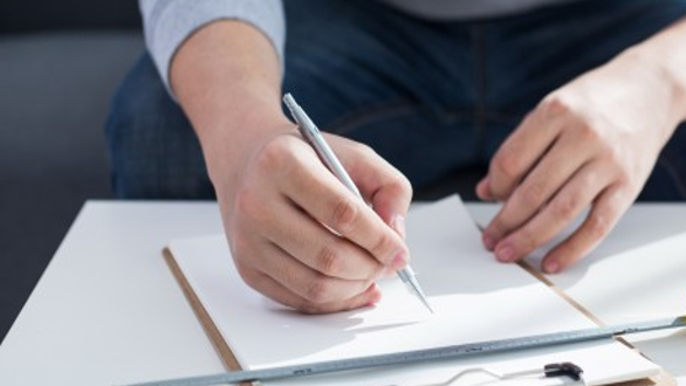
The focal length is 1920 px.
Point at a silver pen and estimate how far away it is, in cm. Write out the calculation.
Position in the image: (342, 177)
Opposite edges: (286, 95), (431, 310)
Size in pixels = sqrt((431 - 286)^2 + (310 - 95)^2) = 259 px
True size ≈ 12.9 cm
Distance = focal length * true size / size in pixels = 1920 * 12.9 / 259 = 95.6 cm
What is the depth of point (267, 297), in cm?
98.4
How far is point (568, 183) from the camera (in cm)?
106.7
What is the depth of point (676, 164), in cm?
134.8
